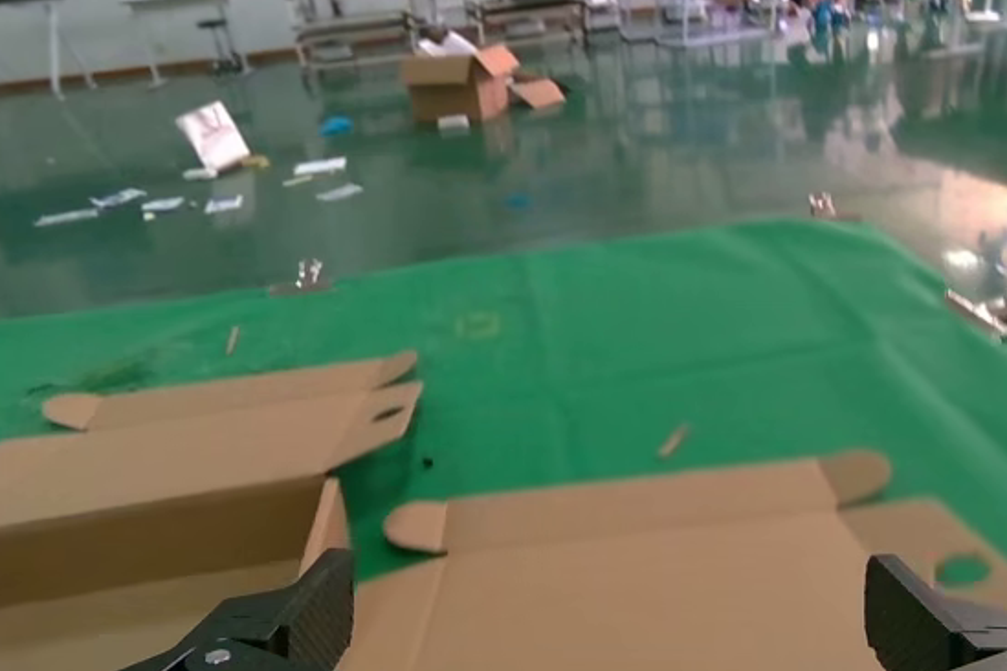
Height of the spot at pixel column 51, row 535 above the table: 1.5 inches
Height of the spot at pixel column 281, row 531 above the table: 0.8 inches
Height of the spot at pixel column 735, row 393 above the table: 0.0 inches
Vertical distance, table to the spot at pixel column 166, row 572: 0.0 inches
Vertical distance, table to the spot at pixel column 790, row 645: 1.4 inches
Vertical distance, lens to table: 12.6 inches
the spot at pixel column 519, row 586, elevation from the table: 0.6 inches
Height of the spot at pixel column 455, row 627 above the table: 0.9 inches
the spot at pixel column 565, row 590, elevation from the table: 0.7 inches
